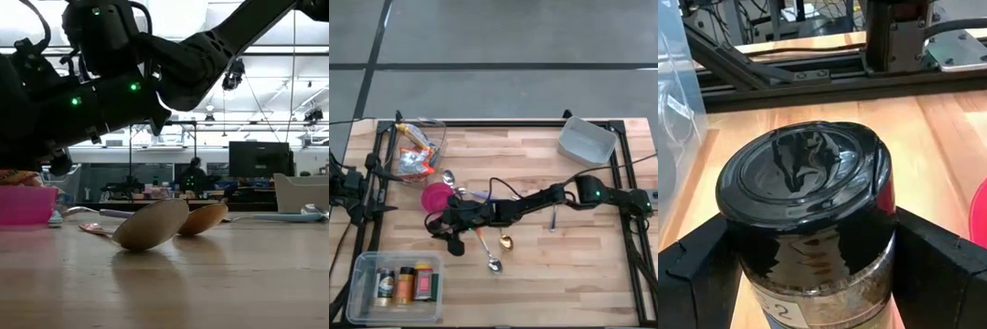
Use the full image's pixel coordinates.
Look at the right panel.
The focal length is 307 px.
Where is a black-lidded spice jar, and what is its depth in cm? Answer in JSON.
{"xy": [806, 202], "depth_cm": 6.7}
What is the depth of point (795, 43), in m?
0.414
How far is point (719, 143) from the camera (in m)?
0.278
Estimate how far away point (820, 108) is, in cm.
29.6
